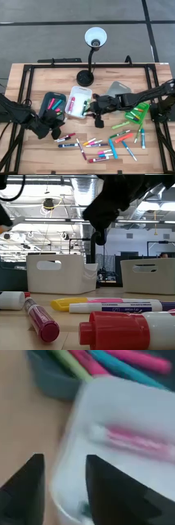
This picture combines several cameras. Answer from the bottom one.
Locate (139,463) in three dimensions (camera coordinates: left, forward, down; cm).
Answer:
(-5.3, 29.7, 2.7)

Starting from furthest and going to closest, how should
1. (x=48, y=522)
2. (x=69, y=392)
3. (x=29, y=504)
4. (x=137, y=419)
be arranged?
(x=69, y=392)
(x=137, y=419)
(x=48, y=522)
(x=29, y=504)

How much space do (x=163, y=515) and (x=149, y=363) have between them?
0.325 m

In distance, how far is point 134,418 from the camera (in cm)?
27.7

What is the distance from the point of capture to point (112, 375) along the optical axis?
350mm

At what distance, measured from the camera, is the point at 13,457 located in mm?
279

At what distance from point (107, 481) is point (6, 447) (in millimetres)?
222

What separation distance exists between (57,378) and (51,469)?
0.325 feet

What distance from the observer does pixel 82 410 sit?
27.8 centimetres

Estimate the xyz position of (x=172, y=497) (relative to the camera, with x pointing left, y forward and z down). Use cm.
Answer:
(-8.1, 28.3, 5.8)

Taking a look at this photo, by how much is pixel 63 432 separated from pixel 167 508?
24.3 centimetres

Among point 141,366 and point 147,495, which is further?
point 141,366

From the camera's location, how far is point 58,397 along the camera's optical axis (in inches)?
12.78

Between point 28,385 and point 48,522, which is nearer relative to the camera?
point 48,522

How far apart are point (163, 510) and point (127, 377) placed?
0.292m

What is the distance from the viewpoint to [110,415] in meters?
0.287

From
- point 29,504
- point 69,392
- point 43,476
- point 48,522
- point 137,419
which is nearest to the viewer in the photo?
point 29,504

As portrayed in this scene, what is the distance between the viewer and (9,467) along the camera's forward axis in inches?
10.74

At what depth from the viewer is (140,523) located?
0.064 m

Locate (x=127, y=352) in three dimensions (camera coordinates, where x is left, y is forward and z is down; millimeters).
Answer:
(-53, 364, -115)

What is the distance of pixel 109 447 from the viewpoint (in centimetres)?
30.1

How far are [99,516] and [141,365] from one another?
1.007ft

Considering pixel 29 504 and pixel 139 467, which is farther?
pixel 139 467
